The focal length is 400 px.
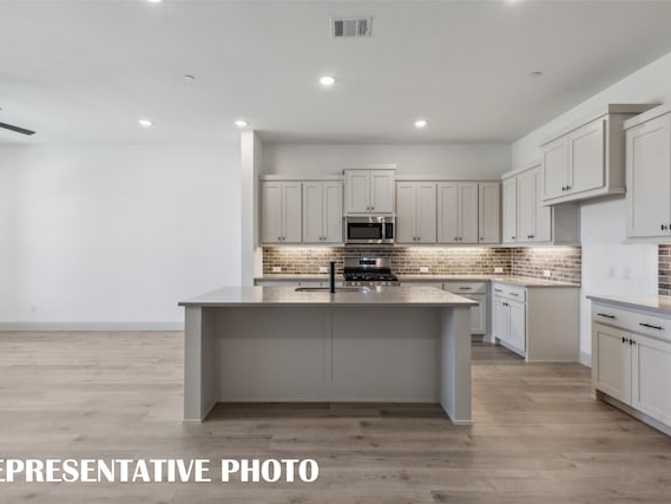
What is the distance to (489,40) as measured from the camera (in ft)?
10.4

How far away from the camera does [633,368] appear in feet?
10.1

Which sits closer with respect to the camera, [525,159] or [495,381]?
[495,381]

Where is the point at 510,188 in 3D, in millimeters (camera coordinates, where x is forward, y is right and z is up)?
(5811, 2484, 909)

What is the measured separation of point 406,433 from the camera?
288cm

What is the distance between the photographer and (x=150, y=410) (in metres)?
3.27

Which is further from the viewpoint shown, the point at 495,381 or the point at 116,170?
the point at 116,170

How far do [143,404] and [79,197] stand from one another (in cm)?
440

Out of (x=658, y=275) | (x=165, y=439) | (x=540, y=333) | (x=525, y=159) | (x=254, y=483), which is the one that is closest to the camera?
(x=254, y=483)

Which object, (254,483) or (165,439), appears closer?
(254,483)

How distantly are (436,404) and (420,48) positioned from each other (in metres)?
2.95

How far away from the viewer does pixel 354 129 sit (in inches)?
215

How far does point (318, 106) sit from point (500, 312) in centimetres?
356

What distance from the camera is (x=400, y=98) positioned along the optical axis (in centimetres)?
437

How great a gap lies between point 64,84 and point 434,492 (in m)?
4.75

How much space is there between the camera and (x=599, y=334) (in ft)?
11.4

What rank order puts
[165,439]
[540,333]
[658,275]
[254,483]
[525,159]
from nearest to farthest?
1. [254,483]
2. [165,439]
3. [658,275]
4. [540,333]
5. [525,159]

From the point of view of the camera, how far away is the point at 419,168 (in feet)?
20.7

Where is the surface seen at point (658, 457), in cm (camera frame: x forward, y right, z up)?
(259, 203, -129)

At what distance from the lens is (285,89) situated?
4.09 m

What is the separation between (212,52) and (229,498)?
10.6ft

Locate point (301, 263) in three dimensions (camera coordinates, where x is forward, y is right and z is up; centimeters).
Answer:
(631, -54, -18)

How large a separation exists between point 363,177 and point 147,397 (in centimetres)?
392
